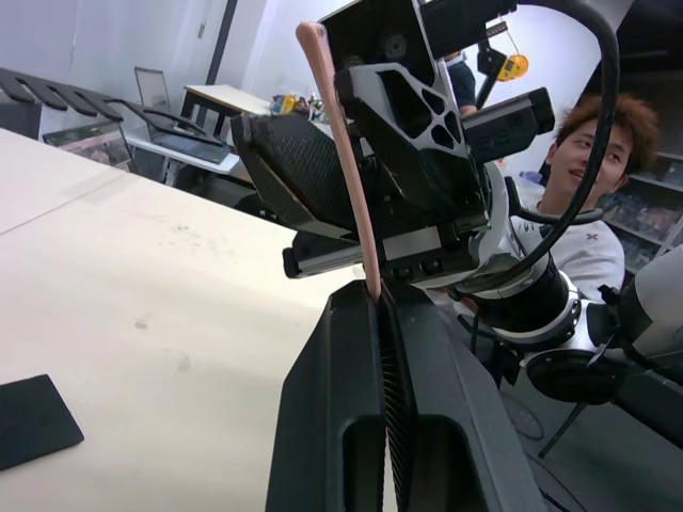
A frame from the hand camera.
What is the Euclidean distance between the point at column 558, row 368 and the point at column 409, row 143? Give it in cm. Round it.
Around 29 cm, point to point.
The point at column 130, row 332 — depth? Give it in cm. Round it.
I'd estimate 36 cm.
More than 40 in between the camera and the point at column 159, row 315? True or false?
false
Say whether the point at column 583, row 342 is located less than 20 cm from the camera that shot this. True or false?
false
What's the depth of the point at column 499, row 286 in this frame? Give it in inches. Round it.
It's roughly 11 in from the lens.
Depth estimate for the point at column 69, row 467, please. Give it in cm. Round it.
24 cm or so.
